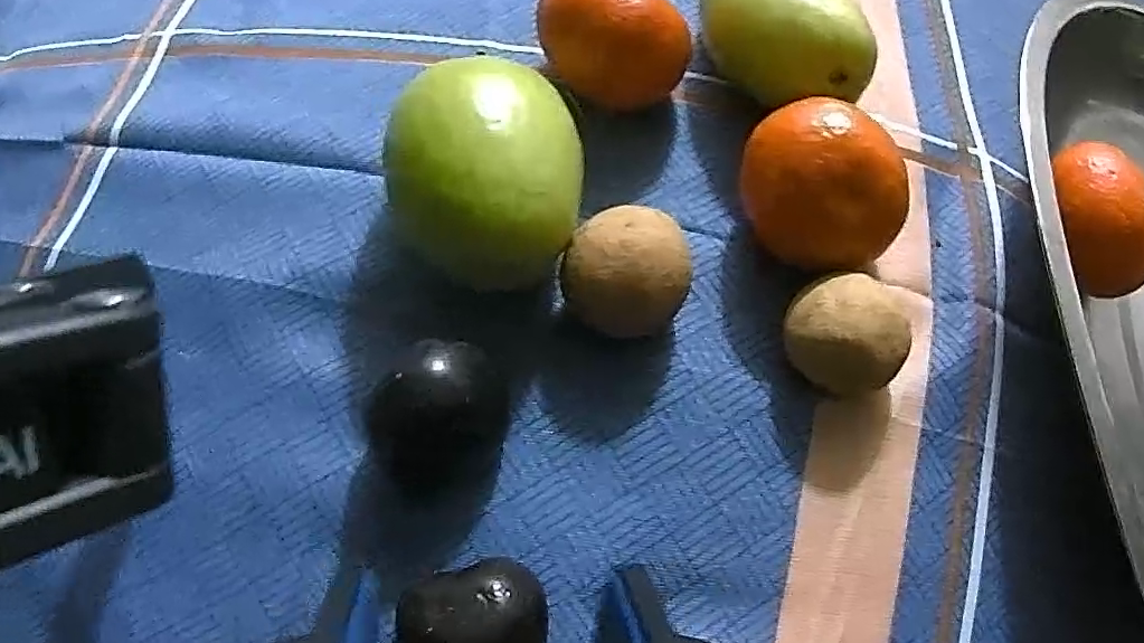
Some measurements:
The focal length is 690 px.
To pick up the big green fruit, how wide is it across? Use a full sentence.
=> For the big green fruit, the width is 3.7 cm.
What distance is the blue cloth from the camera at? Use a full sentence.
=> The depth of the blue cloth is 15.3 cm.
